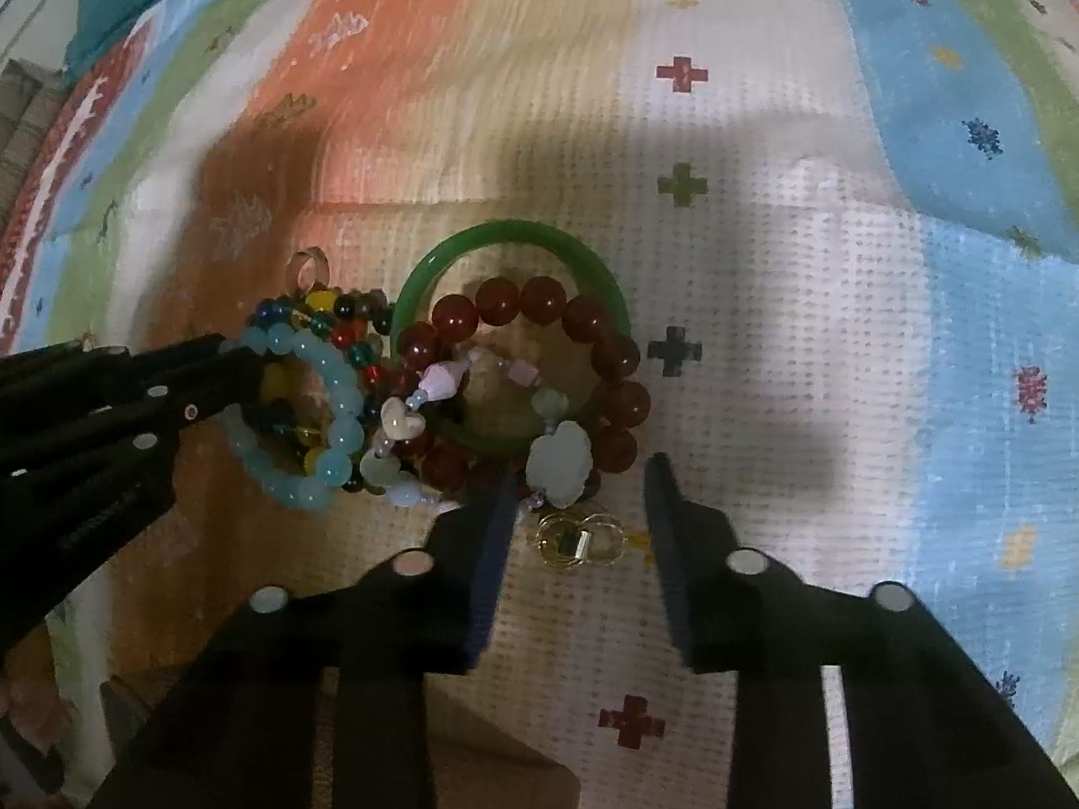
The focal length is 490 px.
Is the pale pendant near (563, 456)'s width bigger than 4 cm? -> No.
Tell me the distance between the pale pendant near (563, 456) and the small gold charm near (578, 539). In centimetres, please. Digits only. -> 3
